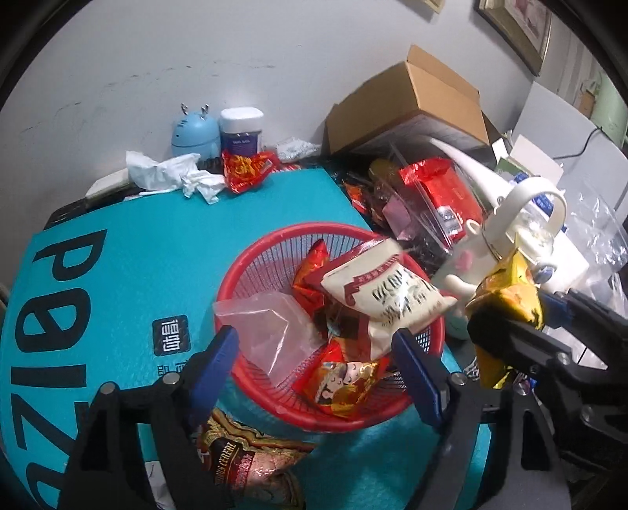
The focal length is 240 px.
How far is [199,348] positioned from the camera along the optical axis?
18.9 centimetres

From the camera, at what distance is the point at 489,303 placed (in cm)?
7.8

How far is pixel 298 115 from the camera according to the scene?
0.397 meters

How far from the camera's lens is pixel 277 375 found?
14.2cm

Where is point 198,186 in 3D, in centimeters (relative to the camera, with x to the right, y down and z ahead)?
(-16.3, -11.2, 30.1)

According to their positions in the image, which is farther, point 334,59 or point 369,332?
point 334,59

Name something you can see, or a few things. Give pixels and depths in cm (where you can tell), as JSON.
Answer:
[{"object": "red basket", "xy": [251, 263], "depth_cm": 19.8}, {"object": "red snack packet", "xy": [340, 387], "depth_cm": 13.7}, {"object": "clear bag", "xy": [271, 334]}, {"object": "white packet", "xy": [387, 294], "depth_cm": 15.0}, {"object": "counter", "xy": [130, 243], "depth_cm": 24.3}]

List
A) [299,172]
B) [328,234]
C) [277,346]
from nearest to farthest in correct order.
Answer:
[277,346]
[328,234]
[299,172]

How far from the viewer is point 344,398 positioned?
0.440ft

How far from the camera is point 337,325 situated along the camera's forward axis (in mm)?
182

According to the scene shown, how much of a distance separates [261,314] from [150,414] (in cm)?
10.2

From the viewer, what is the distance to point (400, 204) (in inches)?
12.42

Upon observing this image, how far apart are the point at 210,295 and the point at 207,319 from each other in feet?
0.087

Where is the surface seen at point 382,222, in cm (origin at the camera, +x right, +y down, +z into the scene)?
(10.1, -6.3, 33.7)

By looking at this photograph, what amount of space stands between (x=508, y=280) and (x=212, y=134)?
39.5 cm

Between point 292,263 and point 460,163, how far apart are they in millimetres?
256

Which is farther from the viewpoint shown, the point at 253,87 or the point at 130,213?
the point at 253,87

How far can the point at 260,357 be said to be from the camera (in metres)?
0.144
